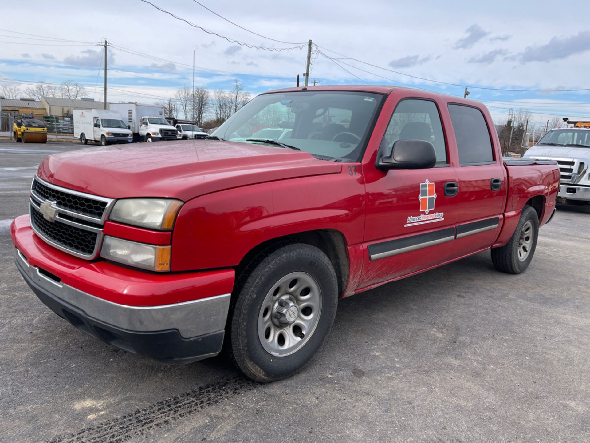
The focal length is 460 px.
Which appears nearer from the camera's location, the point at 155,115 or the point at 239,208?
the point at 239,208

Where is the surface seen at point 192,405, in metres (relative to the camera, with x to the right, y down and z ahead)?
(-0.54, 0.97, 2.39)

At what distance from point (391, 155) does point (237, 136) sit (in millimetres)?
1341

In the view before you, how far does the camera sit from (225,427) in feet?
7.32

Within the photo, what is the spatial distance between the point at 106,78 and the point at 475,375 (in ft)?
150

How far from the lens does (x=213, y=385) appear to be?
258 centimetres

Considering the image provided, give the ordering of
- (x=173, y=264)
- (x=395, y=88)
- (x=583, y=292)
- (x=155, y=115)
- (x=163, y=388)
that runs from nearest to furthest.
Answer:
(x=173, y=264)
(x=163, y=388)
(x=395, y=88)
(x=583, y=292)
(x=155, y=115)

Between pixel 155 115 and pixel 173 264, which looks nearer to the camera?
pixel 173 264

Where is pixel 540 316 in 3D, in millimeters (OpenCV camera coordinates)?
(2139, 825, 3975)

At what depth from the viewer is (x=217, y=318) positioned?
7.25 ft

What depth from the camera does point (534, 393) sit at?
8.87 feet

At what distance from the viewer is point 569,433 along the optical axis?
2.34 metres

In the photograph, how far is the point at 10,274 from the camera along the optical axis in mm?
4090

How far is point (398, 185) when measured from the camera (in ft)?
10.2

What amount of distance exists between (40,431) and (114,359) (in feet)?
2.26

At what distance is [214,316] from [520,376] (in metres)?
2.03

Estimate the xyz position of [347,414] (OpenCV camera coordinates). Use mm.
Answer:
(273, 1012, 2389)

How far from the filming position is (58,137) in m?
38.9

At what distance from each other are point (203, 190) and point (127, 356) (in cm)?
136

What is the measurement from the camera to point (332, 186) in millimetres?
2682

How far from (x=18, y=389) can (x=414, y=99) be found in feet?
10.6

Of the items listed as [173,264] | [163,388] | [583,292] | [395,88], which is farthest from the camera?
[583,292]

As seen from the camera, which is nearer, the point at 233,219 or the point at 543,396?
the point at 233,219
